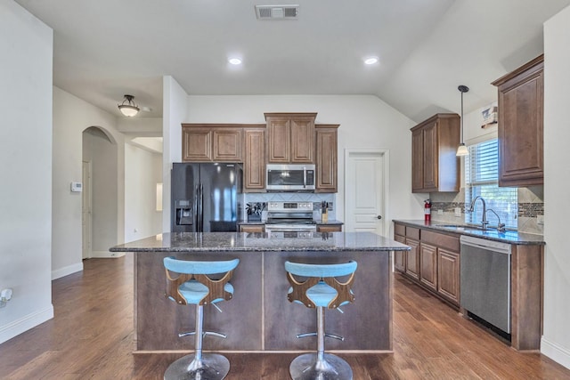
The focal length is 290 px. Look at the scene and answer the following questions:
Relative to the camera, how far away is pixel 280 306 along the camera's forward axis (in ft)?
7.84

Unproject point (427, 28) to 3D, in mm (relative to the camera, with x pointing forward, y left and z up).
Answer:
(3012, -1473, 1671)

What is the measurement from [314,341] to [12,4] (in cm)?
395

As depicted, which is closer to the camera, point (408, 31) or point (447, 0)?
point (447, 0)

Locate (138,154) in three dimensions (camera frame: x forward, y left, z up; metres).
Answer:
(7.49, 3.76, 0.91)

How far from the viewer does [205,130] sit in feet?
15.3

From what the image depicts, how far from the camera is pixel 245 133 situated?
15.3 ft

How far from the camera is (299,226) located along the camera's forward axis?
438cm

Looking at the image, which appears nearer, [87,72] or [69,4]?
[69,4]

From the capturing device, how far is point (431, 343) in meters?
2.52

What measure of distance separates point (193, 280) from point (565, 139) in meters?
3.01

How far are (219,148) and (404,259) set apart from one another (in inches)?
132

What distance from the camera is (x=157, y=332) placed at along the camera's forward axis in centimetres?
239

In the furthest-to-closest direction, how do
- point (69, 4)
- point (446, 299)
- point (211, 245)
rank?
point (446, 299) → point (69, 4) → point (211, 245)

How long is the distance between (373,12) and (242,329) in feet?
10.1

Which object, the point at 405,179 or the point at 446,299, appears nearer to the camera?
the point at 446,299

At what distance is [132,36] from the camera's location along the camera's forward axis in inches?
124

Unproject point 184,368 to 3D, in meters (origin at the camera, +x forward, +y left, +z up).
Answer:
(2.10, 0.72, -1.29)

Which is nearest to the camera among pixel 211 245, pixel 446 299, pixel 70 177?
pixel 211 245

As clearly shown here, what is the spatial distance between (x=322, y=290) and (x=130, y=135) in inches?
232

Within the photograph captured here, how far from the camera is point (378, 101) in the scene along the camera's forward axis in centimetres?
504

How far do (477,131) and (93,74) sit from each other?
5.27 m

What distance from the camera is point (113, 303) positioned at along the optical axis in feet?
11.4
